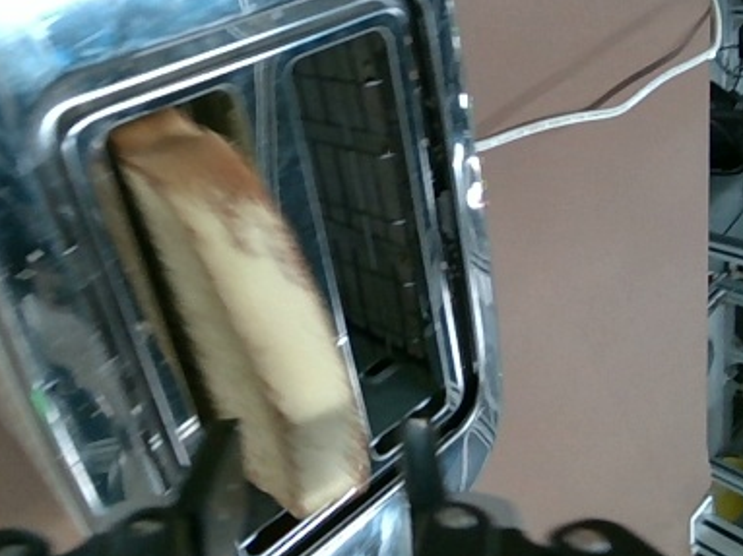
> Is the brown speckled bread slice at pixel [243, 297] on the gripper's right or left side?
Left.
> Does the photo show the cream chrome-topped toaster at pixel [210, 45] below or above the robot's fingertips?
In the photo, the cream chrome-topped toaster at pixel [210, 45] is above the robot's fingertips.
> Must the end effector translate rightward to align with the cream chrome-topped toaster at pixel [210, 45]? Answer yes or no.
no
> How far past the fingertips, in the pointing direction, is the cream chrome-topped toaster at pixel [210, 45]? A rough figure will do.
2 centimeters ahead.
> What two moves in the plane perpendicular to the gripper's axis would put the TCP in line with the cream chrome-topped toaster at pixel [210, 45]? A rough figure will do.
You'd move 3 centimeters left and 9 centimeters up.
